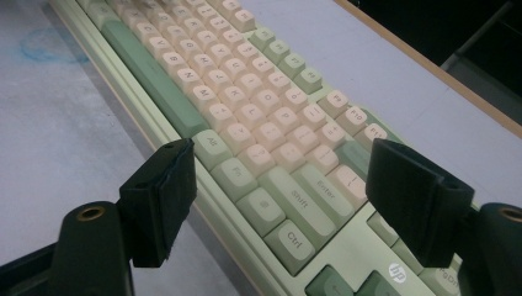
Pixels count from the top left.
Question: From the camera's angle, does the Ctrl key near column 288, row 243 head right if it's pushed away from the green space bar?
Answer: yes

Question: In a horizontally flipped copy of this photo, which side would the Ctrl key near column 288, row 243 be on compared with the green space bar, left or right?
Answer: left

